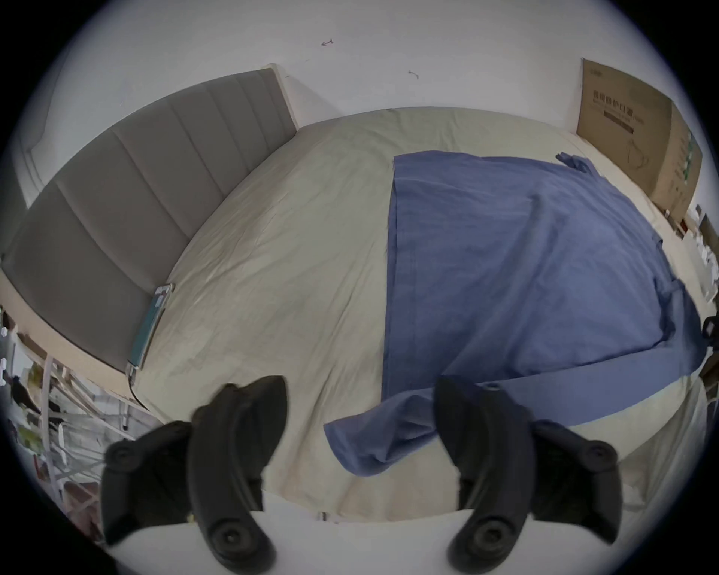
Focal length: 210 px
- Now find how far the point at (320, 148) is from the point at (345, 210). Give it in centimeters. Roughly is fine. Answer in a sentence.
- As the crow flies, the point at (345, 210) to the point at (320, 148) is 35 centimetres.
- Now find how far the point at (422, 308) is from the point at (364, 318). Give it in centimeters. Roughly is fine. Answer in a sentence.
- As the crow flies, the point at (364, 318) to the point at (422, 308) is 5 centimetres.
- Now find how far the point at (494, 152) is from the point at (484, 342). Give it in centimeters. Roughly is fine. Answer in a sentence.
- As the crow flies, the point at (484, 342) to the point at (494, 152) is 42 centimetres.
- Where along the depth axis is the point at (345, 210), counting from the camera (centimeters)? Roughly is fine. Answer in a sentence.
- The camera sees the point at (345, 210) at a depth of 29 centimetres.
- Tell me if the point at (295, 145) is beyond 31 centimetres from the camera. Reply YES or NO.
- YES
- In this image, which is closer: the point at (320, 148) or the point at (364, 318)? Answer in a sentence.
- Between the point at (364, 318) and the point at (320, 148), the nearer to the camera turns out to be the point at (364, 318).
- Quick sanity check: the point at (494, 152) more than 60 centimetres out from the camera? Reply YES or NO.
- NO
